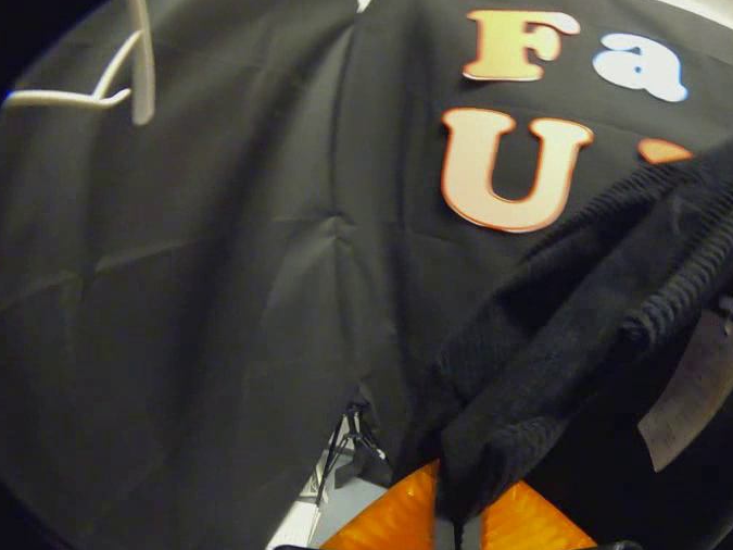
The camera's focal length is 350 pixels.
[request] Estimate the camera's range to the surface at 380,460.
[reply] around 112.8 centimeters
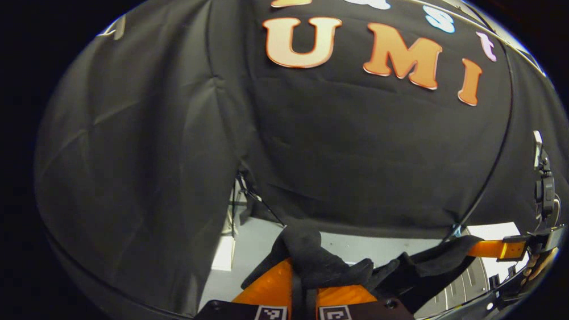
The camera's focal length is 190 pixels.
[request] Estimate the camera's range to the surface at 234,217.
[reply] around 124.5 centimeters
